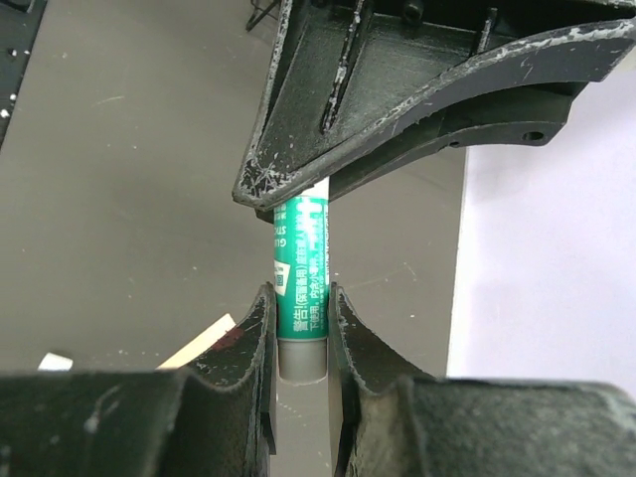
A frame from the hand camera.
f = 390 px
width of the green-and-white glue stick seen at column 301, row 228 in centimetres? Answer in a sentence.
The green-and-white glue stick seen at column 301, row 228 is roughly 1.8 cm across.
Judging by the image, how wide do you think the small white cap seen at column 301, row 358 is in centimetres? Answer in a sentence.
The breadth of the small white cap seen at column 301, row 358 is about 1.0 cm.
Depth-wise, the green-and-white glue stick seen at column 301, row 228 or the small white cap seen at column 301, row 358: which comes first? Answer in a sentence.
In the comparison between the green-and-white glue stick seen at column 301, row 228 and the small white cap seen at column 301, row 358, the closer to the camera is the small white cap.
